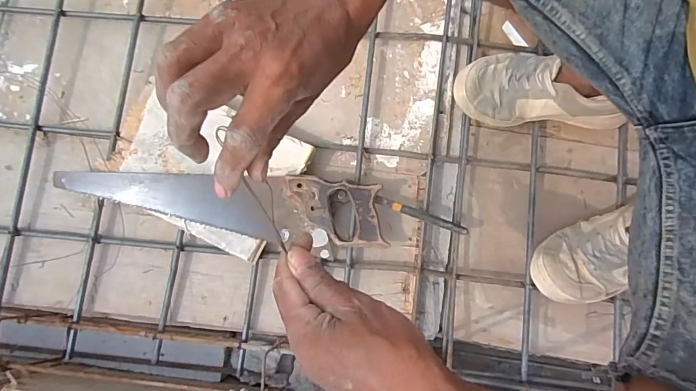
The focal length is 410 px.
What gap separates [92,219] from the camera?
66.5cm

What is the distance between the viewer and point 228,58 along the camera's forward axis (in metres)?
0.225

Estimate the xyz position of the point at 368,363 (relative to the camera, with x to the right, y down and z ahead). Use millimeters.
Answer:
(12, 95, 233)

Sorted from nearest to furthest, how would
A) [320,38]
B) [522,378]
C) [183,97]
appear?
1. [183,97]
2. [320,38]
3. [522,378]

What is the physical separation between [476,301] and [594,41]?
0.399 metres

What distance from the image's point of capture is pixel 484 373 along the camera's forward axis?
607mm

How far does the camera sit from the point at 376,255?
654 mm

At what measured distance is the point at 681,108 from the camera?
397 millimetres

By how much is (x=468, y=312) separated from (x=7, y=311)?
721 mm

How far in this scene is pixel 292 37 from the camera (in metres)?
0.237

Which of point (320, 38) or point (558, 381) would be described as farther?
point (558, 381)

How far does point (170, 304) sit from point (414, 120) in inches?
19.16

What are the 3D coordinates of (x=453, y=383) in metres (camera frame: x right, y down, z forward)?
(0.057, 0.102, 0.225)

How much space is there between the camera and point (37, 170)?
68.4cm

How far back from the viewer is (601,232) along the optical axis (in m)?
0.568

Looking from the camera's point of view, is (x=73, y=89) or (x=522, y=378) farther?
(x=73, y=89)

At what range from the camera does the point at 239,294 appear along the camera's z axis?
0.646 metres

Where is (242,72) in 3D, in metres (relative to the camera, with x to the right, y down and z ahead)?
(-0.059, -0.069, 0.233)

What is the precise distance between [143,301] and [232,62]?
54.9 centimetres

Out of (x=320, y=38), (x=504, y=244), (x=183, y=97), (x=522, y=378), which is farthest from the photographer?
(x=504, y=244)

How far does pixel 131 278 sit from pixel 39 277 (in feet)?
0.483

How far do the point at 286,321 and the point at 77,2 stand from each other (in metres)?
0.781
